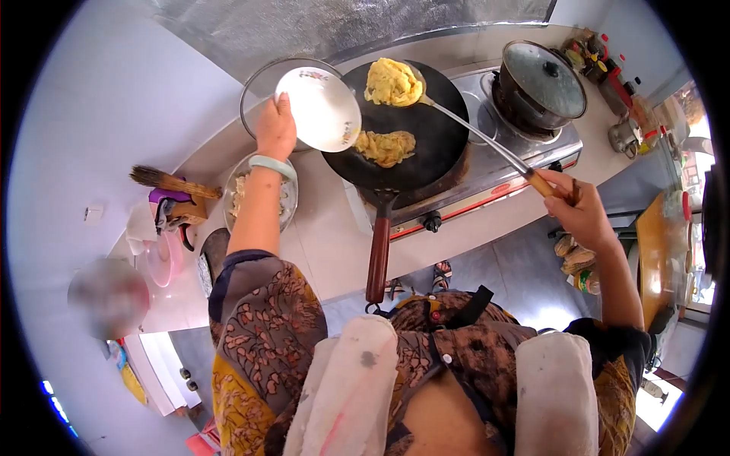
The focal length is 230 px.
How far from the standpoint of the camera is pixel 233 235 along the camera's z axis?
282 millimetres

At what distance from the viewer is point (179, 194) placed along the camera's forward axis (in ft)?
2.16

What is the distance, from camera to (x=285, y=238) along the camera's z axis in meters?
0.69

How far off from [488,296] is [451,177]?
0.934ft

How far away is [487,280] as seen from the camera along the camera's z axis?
1.11 m

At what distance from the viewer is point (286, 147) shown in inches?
12.19

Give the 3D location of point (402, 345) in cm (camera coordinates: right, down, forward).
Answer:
(4.5, 14.1, 24.0)

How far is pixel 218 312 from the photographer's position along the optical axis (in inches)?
9.53

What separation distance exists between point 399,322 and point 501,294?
1.02m

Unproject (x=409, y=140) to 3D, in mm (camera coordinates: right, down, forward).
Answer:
(106, -185, 500)

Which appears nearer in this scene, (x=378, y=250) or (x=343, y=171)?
(x=378, y=250)

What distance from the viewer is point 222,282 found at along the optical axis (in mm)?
246

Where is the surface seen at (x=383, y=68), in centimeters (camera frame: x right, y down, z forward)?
(3.6, -26.8, 34.2)

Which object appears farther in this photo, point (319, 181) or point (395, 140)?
point (319, 181)

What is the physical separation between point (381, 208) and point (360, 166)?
0.10 meters

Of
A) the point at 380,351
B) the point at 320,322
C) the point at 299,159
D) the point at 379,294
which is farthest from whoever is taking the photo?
the point at 299,159

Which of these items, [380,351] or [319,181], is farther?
[319,181]

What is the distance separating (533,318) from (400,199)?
129.1 cm

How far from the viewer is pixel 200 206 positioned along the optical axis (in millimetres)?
848

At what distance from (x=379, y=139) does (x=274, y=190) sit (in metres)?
0.30

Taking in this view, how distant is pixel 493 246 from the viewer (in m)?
1.16

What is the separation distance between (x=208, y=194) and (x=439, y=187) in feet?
2.67

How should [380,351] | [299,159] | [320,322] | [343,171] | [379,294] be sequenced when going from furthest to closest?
[299,159] > [343,171] > [379,294] > [320,322] > [380,351]
